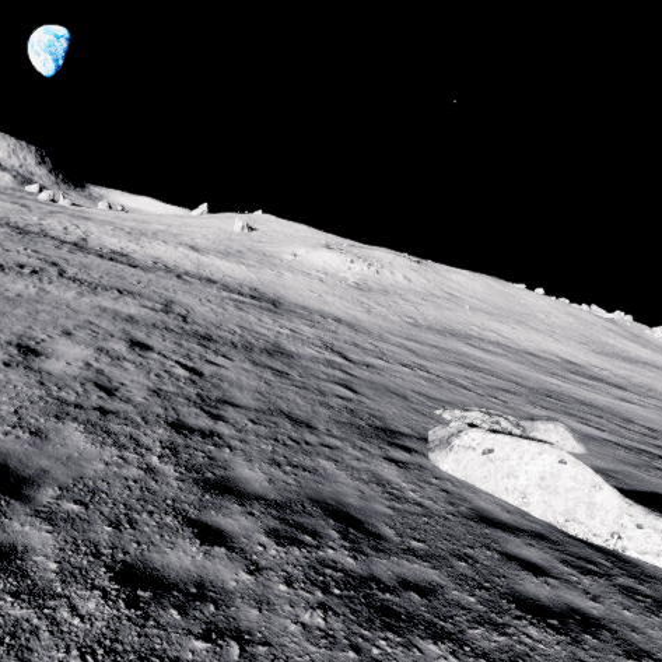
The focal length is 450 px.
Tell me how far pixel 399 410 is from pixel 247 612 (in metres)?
9.64

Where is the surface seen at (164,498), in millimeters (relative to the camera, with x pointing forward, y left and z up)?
(5226, 2023, -2046)

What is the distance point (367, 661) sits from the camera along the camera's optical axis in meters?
3.43

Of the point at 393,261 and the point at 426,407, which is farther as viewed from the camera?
the point at 393,261

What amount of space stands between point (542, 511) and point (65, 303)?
15433 mm

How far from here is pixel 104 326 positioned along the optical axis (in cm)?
1350

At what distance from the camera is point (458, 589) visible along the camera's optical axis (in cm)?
479

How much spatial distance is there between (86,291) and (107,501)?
51.0 feet

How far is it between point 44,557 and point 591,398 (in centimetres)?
2899

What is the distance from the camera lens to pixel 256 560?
4.43 metres

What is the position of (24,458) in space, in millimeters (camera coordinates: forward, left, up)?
(5398, 3872, -1616)

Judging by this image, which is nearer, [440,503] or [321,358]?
[440,503]

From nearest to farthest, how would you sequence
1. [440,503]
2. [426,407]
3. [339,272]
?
1. [440,503]
2. [426,407]
3. [339,272]

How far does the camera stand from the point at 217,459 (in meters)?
6.77

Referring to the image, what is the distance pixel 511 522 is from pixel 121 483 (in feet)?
19.3

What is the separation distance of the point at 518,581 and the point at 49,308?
14609 millimetres

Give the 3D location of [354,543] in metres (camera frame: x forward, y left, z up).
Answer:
(5.26, -0.28, -2.57)

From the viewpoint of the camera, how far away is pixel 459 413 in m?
13.7

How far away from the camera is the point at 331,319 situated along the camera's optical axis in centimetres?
3066

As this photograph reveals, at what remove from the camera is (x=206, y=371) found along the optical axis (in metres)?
11.7

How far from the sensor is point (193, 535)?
15.1 ft

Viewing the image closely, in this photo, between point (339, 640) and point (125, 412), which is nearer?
point (339, 640)

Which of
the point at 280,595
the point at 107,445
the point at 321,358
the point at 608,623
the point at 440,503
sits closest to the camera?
the point at 280,595
